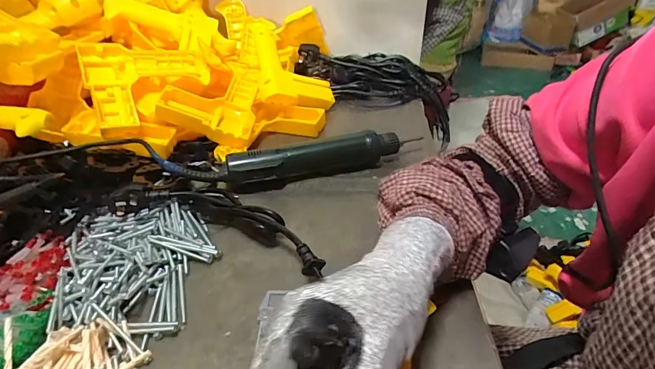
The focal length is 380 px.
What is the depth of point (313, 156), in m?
0.444
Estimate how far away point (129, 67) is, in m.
0.467
